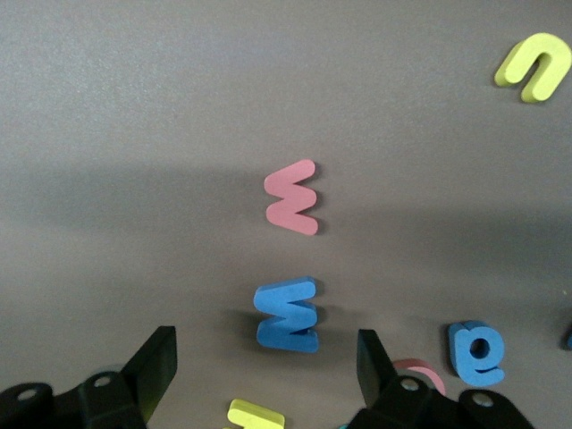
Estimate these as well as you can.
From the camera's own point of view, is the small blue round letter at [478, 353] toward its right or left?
right
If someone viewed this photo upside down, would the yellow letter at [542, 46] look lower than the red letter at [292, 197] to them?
yes
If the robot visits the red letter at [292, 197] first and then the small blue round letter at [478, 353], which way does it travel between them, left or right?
right
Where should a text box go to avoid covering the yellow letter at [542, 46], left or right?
left
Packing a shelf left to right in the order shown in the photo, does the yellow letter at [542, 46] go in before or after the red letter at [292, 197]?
after
